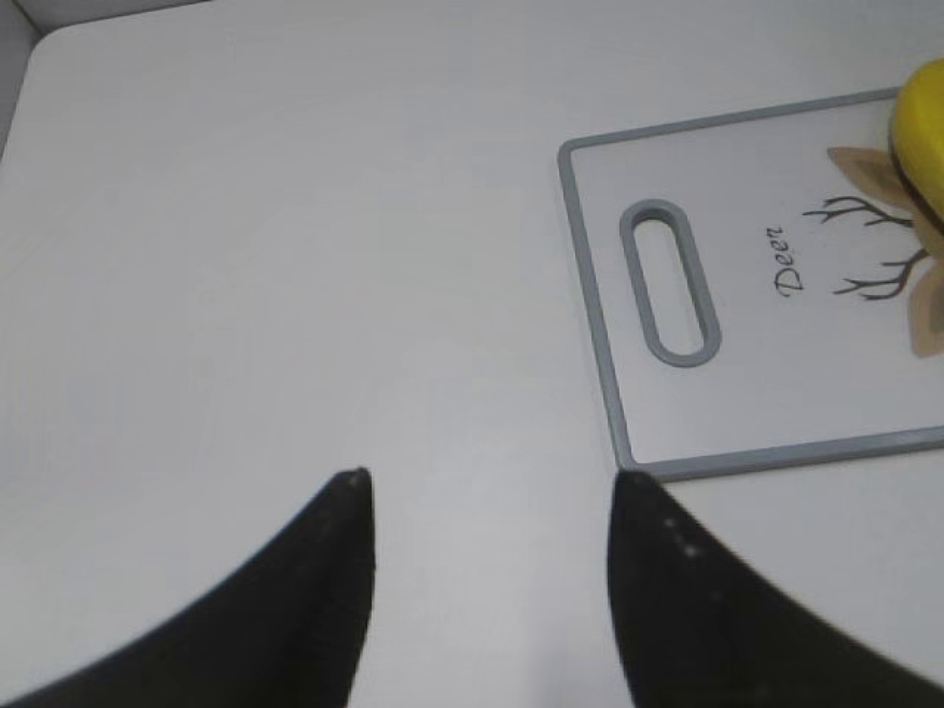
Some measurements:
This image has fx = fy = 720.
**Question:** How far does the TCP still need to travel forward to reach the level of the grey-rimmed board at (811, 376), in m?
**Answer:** 0.243

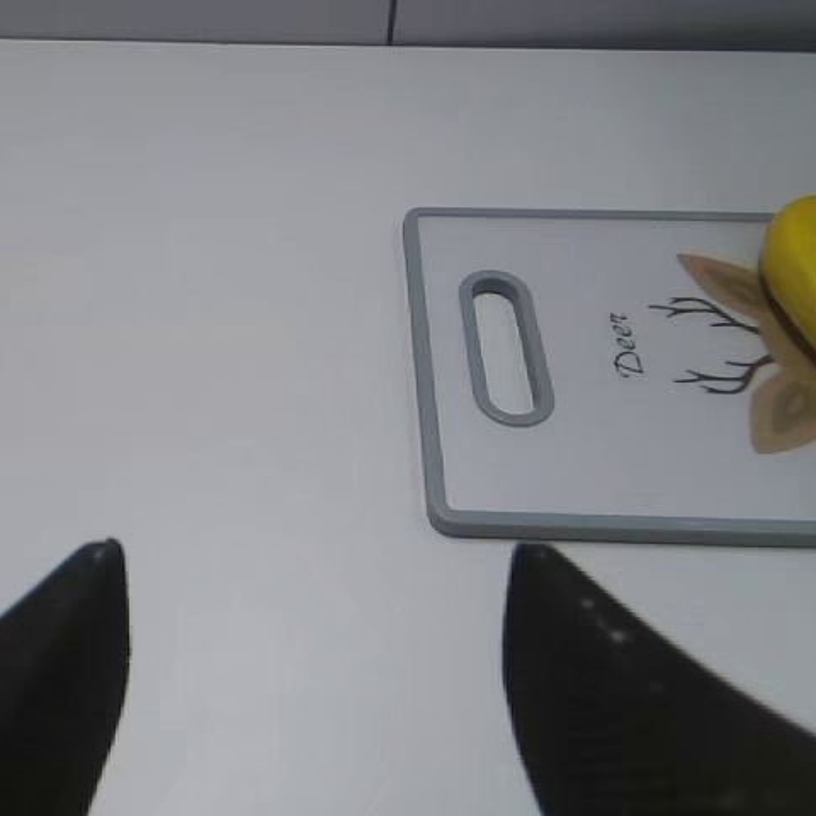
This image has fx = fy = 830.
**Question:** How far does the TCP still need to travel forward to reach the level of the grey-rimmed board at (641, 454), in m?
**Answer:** 0.264

